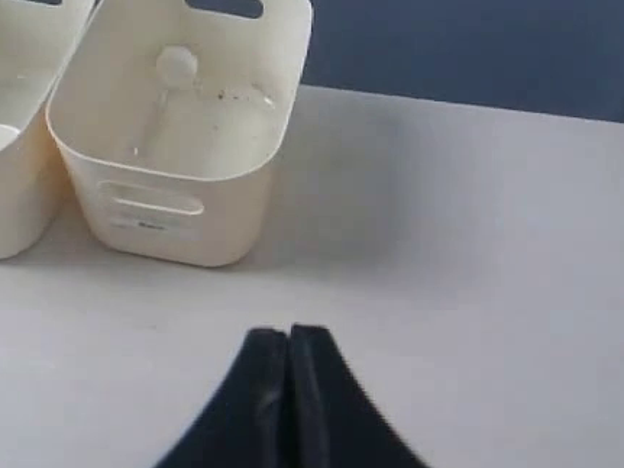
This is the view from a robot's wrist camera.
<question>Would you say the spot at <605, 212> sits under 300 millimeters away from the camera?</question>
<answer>no</answer>
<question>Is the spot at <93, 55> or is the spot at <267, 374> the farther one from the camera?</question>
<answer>the spot at <93, 55></answer>
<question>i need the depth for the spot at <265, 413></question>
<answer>90 millimeters</answer>
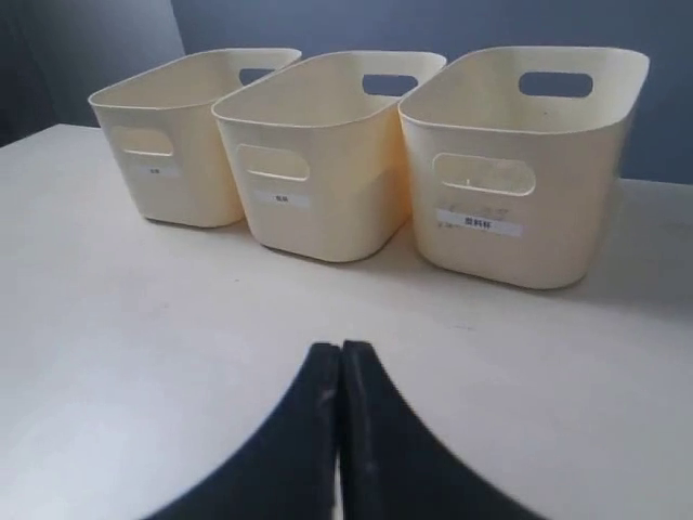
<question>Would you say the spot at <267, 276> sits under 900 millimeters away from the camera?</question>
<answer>yes</answer>
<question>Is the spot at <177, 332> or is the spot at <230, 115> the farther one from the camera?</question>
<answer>the spot at <230, 115></answer>
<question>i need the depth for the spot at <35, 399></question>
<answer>406 millimeters</answer>
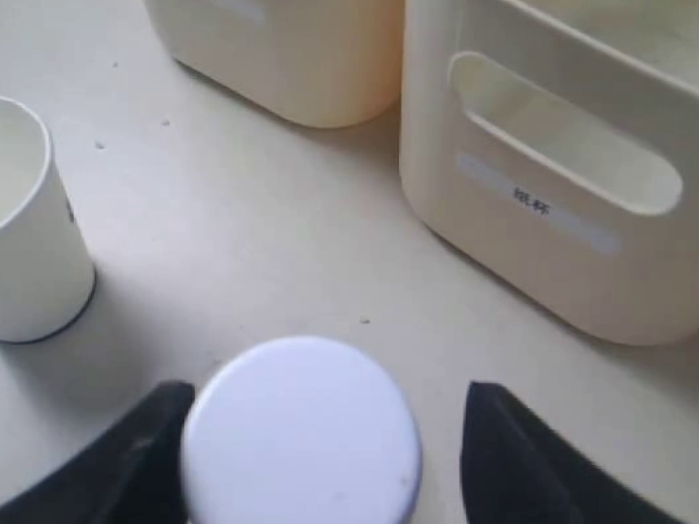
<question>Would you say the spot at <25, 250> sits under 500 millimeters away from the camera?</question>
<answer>yes</answer>
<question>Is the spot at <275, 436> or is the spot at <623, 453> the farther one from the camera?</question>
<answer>the spot at <623, 453></answer>
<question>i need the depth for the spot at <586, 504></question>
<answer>79 millimeters</answer>
